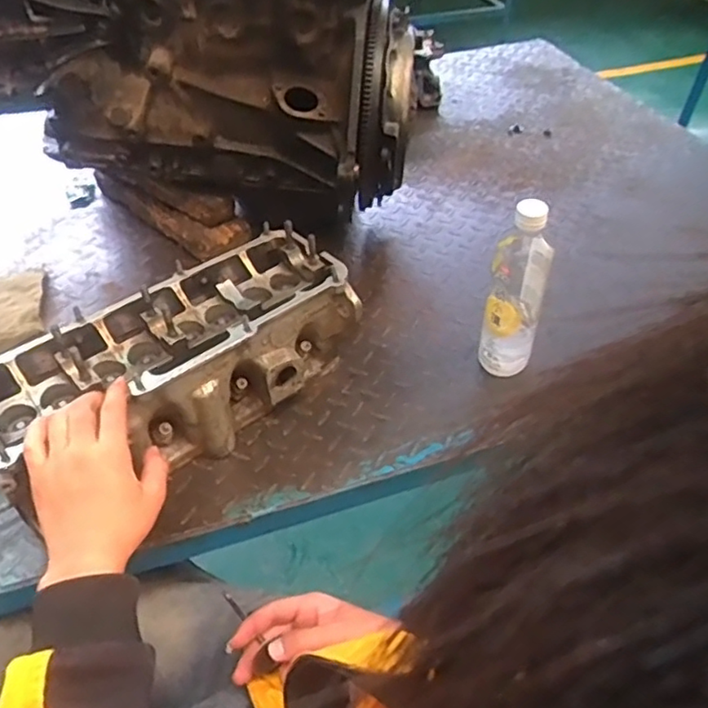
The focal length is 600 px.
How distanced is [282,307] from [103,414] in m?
0.211

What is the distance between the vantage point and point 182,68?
0.784 m

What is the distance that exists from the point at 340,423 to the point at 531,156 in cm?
77.5

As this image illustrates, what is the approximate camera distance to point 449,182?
110.5 centimetres

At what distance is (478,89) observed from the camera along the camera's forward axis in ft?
4.589

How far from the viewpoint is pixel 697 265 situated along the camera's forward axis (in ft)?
3.185

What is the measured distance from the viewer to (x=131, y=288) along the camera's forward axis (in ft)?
2.858

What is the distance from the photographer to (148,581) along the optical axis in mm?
696

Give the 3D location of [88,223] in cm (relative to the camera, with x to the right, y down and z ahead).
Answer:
(-43.3, -21.4, 98.7)

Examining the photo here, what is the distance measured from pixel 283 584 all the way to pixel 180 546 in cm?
72.7

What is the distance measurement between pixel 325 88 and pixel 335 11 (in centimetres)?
9.4

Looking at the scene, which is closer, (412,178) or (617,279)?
(617,279)

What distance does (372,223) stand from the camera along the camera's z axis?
101.1cm

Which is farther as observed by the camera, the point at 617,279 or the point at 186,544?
the point at 617,279

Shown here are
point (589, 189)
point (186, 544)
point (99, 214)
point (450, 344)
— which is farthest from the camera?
point (589, 189)

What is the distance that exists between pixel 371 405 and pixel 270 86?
444mm

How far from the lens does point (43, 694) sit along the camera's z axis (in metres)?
0.381

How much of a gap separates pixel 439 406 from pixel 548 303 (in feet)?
0.843

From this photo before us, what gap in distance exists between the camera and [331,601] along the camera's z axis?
1.826 ft

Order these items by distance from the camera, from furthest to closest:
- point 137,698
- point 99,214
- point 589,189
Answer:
point 589,189 → point 99,214 → point 137,698

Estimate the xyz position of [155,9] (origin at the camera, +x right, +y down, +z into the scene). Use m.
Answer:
(-0.235, -0.408, 0.716)

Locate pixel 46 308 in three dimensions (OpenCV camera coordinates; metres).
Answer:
(-0.416, -0.061, 0.819)

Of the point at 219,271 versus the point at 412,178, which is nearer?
the point at 219,271
